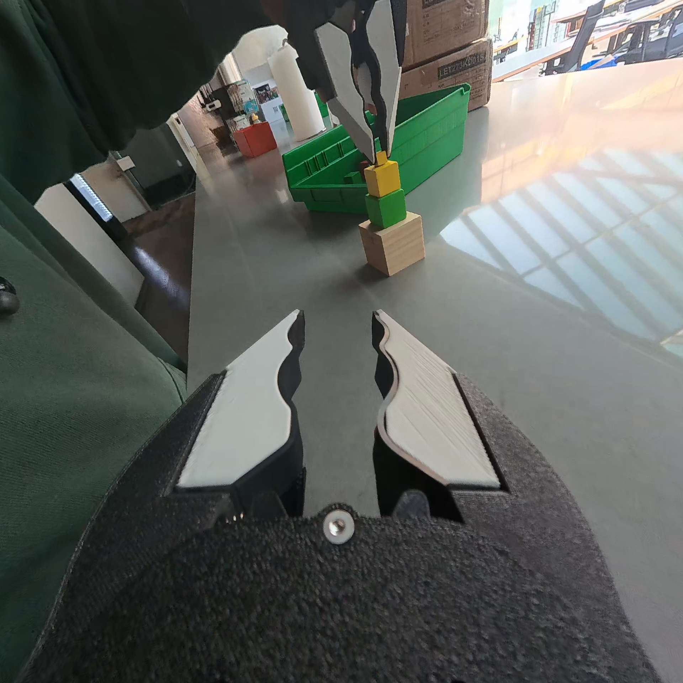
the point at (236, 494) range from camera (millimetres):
62
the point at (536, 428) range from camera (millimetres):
172
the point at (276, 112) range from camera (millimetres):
2484
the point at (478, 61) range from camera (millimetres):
704
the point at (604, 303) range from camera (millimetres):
221
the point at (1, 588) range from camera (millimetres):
123
